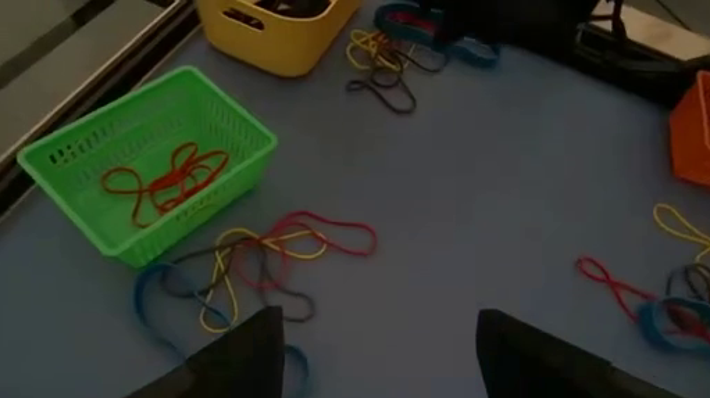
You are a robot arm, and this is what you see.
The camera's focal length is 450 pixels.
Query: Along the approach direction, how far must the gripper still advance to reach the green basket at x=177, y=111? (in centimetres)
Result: 31.0 cm ahead.
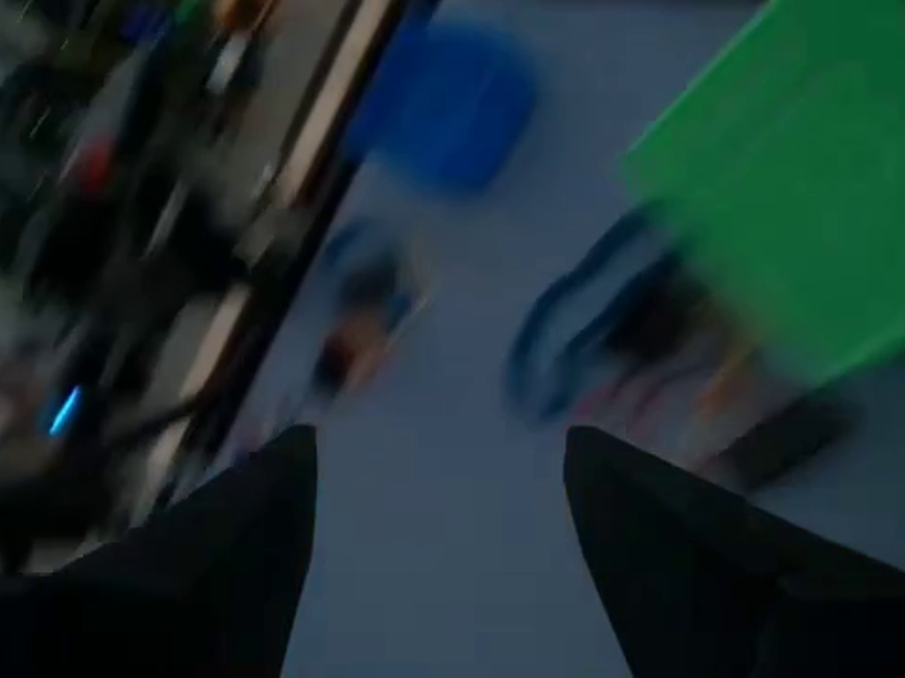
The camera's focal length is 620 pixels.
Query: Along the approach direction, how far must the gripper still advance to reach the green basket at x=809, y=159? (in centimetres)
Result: 20.8 cm ahead.
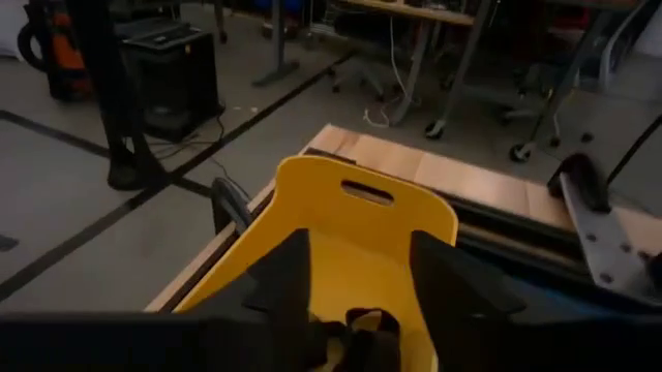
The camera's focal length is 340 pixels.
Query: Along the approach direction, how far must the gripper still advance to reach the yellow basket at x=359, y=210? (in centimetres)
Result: 16.5 cm ahead.
